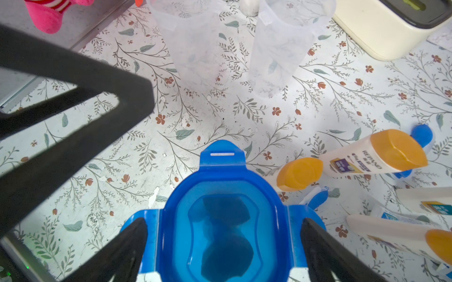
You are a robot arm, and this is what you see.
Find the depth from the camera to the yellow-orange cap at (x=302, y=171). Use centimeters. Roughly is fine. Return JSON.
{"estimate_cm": 14}

